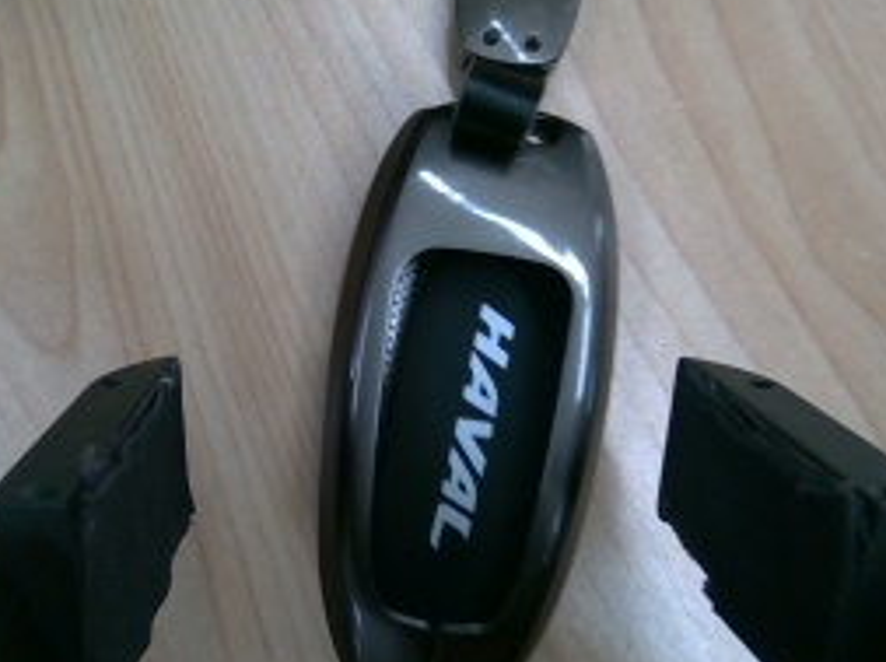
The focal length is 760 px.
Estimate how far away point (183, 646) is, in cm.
12.4
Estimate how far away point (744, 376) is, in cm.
9.1
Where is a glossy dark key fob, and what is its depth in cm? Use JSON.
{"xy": [471, 355], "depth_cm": 11.1}
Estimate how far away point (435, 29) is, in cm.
13.2
